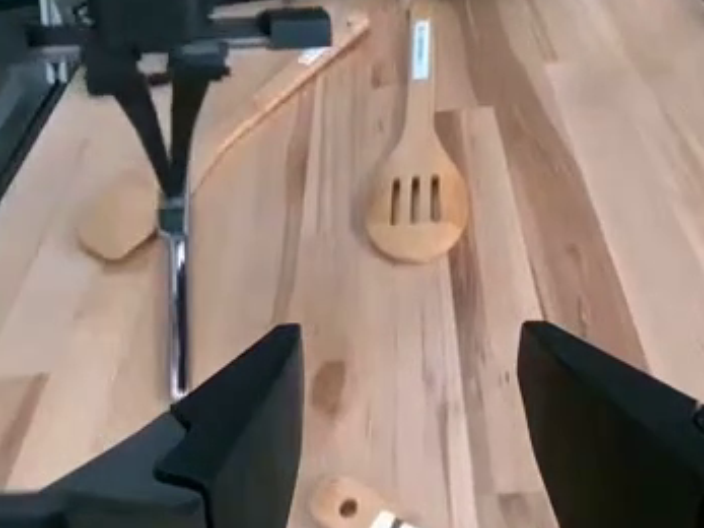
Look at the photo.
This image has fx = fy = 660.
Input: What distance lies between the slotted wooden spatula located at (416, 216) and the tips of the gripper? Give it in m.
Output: 0.28
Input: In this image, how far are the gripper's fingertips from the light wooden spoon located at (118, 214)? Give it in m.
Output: 0.36
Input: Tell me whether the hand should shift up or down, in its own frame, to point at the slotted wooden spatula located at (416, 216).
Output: down
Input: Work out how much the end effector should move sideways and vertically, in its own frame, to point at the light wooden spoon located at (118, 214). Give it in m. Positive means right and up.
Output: -0.17, -0.08
